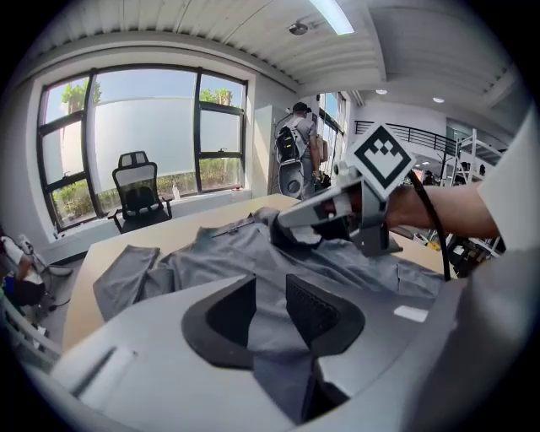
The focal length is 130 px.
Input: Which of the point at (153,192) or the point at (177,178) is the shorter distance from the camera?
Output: the point at (153,192)
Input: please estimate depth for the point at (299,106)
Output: around 4.3 feet
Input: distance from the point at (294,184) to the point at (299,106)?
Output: around 3.3 feet
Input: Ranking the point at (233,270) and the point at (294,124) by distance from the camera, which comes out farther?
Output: the point at (294,124)
